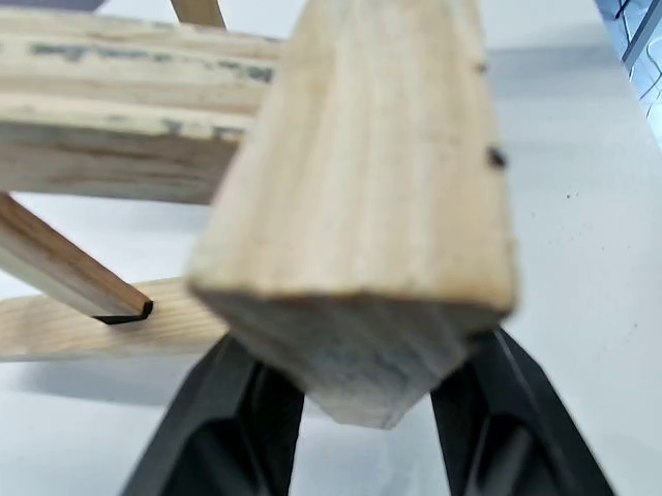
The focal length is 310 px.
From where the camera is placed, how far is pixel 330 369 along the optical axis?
0.06 meters

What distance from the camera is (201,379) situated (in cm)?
6.2

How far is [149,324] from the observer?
0.16 meters

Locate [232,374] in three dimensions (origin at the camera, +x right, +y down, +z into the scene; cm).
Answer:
(-2.1, 2.2, 6.1)

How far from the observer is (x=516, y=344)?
71 mm

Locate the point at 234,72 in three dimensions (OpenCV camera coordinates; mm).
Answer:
(-20, -36, 60)

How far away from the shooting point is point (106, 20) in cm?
6.2

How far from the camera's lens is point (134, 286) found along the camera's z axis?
16.4 cm

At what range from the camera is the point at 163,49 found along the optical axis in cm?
6.1

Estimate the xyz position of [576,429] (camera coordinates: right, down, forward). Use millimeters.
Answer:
(44, 31, 59)

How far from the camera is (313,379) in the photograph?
0.229ft

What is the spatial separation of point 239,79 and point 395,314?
0.172 ft

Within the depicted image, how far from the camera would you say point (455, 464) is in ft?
0.24
